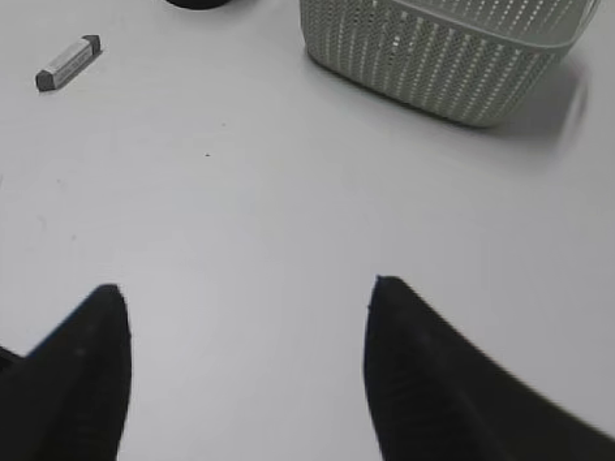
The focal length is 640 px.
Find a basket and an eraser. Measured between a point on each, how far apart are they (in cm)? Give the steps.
Basket: at (392, 18), depth: about 43.7 cm
Eraser: at (77, 57), depth: about 49.3 cm
Difference across the image: about 23.1 cm
Depth difference = 49.3 - 43.7 = 5.6 cm
Straight-line distance = sqrt(difference across the image^2 + depth difference^2) = sqrt(23.1^2 + 5.6^2) = 23.8 cm
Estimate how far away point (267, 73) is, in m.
0.513
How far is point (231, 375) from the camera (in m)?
0.352
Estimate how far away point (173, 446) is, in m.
0.327
